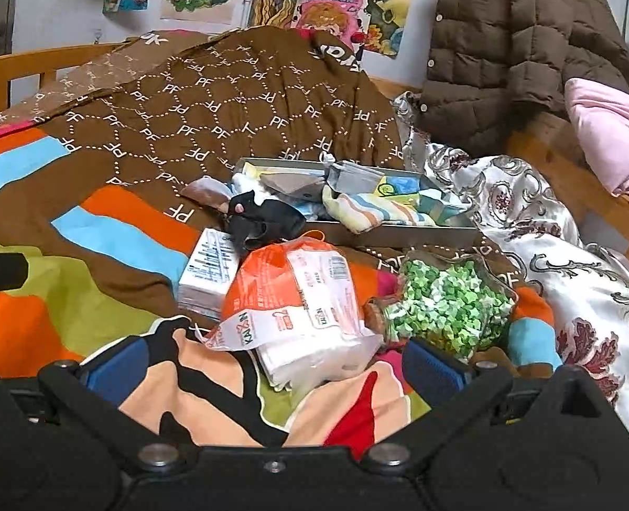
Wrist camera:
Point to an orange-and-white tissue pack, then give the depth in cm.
306,298, 34 cm
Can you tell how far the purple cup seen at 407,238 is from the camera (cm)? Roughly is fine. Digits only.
Can't see any purple cup.
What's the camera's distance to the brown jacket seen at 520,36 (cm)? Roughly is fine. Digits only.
69
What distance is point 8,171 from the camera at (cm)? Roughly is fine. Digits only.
34
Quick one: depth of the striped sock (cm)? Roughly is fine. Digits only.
51
